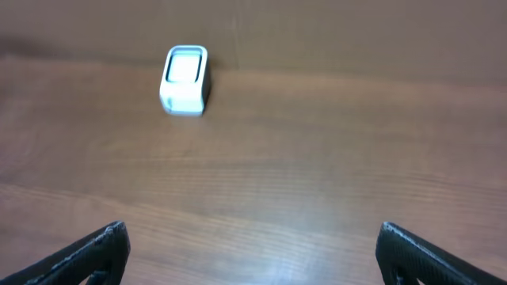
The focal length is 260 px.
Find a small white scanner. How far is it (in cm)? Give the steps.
Pixel: (185, 84)
Endpoints: (184, 45), (184, 115)
Span in the image = 115 - 45 = 70 px
Physical span ~ 15.0 cm
Distance from the camera = focal length * physical span / span in the image = 260 * 15.0 / 70 = 55.7 cm
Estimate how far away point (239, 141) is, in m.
0.508
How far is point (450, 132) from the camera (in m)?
0.480
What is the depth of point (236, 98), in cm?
58.0
